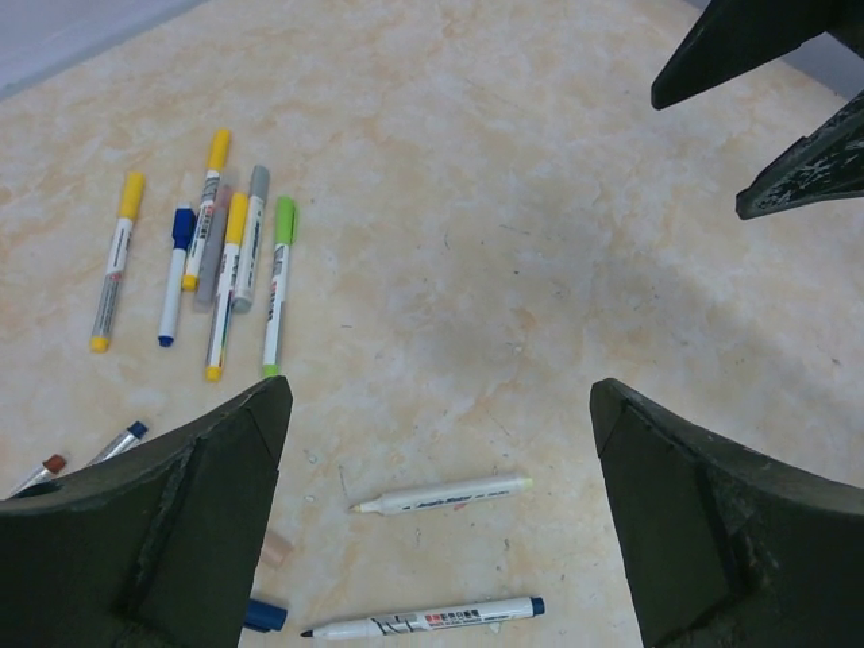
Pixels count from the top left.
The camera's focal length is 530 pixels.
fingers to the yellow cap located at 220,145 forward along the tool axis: 29 cm
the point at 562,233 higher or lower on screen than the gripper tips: higher
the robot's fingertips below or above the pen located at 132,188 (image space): below
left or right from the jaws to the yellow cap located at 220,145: left
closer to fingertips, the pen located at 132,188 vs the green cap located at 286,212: the green cap
